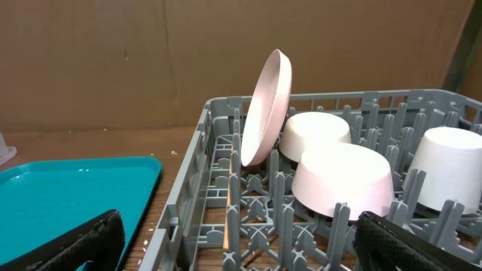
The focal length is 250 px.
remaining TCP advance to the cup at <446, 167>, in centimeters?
around 16.1 cm
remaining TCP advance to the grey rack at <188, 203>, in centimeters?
around 13.9 cm
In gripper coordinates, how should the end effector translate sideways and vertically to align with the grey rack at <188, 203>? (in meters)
left by 0.056 m and down by 0.108 m
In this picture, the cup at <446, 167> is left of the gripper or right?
right
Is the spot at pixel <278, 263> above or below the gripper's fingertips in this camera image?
below
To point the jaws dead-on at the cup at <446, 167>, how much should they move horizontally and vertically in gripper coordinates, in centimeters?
right by 23.1 cm and down by 7.5 cm
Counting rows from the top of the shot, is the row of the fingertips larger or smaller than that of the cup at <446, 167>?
larger
